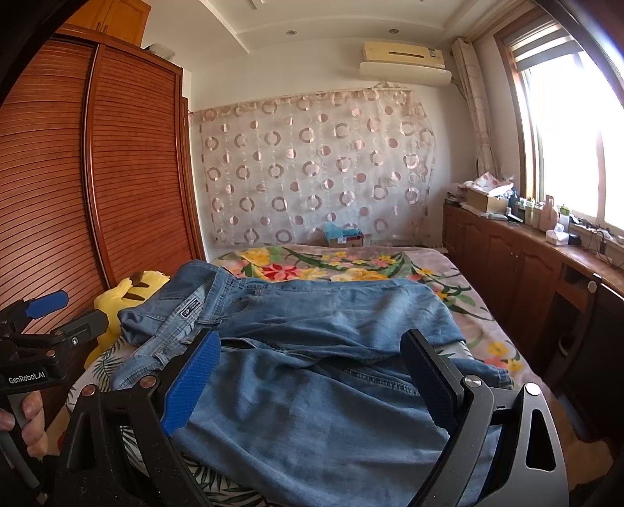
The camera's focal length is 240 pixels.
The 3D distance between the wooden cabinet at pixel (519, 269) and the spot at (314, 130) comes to 1.88 m.
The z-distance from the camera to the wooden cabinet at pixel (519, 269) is 0.99 m.
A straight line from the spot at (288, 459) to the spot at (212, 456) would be 0.08 m long.
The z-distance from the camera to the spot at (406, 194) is 1.95 m.
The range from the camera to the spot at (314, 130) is 1.88 m.
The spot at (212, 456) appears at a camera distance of 0.17 m.
